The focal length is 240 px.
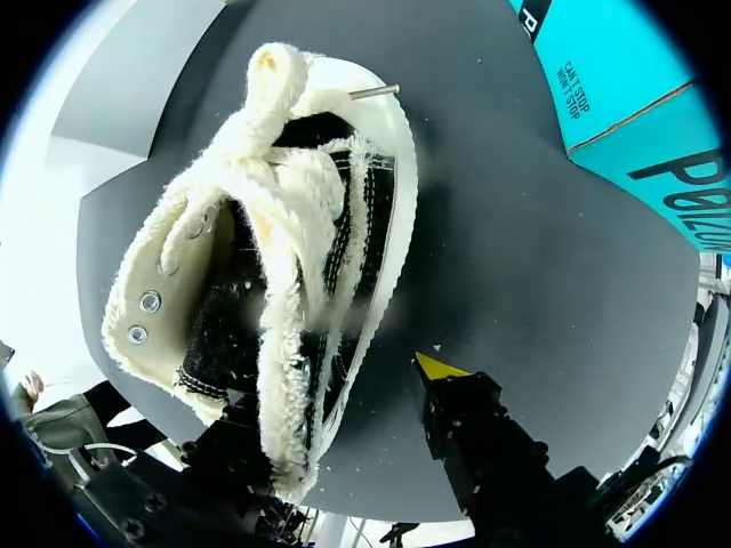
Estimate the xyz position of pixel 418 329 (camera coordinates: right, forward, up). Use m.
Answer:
(0.029, 0.133, -0.033)

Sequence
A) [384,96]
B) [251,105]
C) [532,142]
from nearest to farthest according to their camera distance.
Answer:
[251,105] < [384,96] < [532,142]

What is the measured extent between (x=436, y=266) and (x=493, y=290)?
3.8 cm

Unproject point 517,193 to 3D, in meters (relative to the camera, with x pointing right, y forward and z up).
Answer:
(0.091, 0.119, 0.047)

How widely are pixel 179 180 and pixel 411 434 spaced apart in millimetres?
190

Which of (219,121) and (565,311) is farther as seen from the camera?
(219,121)

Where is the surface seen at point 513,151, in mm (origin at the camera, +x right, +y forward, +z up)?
(91, 117, 75)

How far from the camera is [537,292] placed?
122 mm

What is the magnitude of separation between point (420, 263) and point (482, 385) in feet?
0.240

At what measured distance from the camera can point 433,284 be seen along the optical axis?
13.0cm

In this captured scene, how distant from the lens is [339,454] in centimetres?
14.9

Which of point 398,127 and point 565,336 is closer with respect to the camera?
point 398,127

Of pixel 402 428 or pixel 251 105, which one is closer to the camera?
pixel 251 105

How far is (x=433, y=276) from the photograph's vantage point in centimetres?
13.0

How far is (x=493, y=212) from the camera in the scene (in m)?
0.122

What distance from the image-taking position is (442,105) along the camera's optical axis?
12.0cm

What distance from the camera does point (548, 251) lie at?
11.9 centimetres

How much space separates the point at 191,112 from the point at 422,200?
9.05 inches

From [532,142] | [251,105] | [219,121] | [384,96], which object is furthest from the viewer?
[219,121]

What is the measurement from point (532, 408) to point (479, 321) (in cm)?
9.3

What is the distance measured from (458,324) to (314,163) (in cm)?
11.3

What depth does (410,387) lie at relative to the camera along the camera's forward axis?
136mm

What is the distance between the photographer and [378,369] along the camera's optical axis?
138 mm
